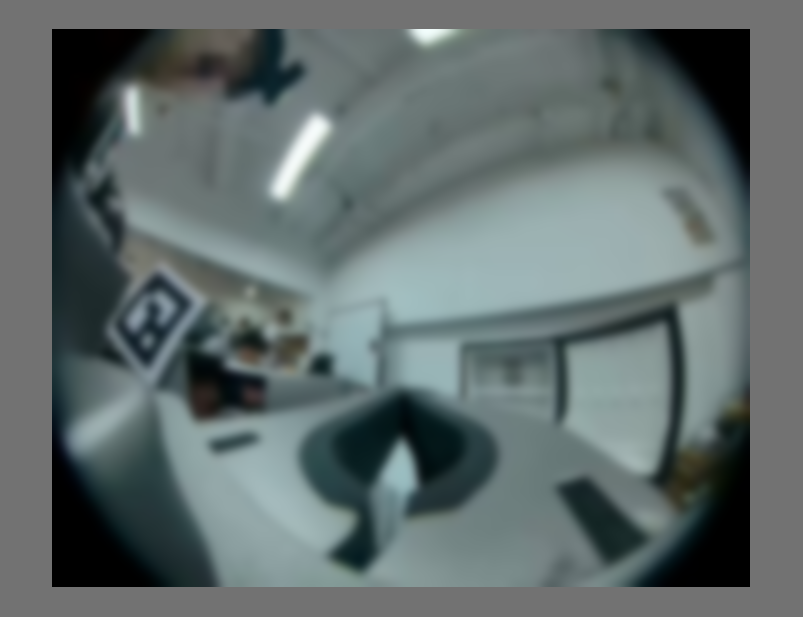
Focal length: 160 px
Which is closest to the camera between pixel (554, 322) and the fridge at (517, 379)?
Between the fridge at (517, 379) and pixel (554, 322), the nearer to the camera turns out to be the fridge at (517, 379).
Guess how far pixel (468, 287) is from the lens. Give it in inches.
The photo places pixel (468, 287) at a depth of 51.1 inches.
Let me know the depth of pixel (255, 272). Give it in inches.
The photo places pixel (255, 272) at a depth of 88.8 inches.
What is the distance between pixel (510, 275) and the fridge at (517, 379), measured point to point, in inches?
Pixel (510, 275) and the fridge at (517, 379) are 29.8 inches apart.
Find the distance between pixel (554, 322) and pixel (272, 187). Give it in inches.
The segment joining pixel (554, 322) and pixel (272, 187) has a length of 124.1 inches.
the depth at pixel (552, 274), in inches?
Pixel (552, 274) has a depth from the camera of 35.2 inches.
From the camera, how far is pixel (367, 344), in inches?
Looking through the camera, pixel (367, 344) is about 65.6 inches away.
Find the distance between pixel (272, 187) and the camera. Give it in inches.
The camera sees pixel (272, 187) at a depth of 57.9 inches.
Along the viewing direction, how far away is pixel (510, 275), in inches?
By my estimate, pixel (510, 275) is 43.0 inches from the camera.
